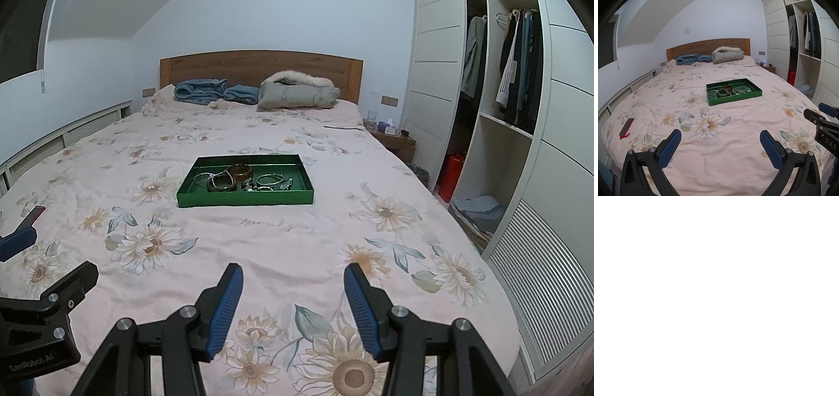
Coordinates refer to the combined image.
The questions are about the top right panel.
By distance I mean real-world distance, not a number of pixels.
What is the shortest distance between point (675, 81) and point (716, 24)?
1559 millimetres

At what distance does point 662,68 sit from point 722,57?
1567 millimetres

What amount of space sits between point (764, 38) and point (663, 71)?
2.233m

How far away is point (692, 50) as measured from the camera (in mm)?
1671

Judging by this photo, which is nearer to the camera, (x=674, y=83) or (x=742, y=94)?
(x=742, y=94)

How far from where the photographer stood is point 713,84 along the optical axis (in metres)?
0.628

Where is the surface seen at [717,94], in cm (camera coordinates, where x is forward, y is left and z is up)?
(52.6, 1.8, 4.7)

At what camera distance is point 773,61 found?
64.69 inches

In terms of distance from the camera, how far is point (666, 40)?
1.492 metres

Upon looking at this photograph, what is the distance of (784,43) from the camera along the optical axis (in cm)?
108.0

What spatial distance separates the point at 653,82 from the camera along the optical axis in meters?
1.025

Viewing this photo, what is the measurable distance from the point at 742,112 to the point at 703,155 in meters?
0.236

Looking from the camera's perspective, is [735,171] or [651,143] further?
[651,143]

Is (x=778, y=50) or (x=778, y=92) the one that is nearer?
(x=778, y=92)

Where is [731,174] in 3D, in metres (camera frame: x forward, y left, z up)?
(0.183, -0.028, -0.185)

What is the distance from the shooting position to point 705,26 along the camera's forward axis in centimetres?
143.3

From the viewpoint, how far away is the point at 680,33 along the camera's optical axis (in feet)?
4.771
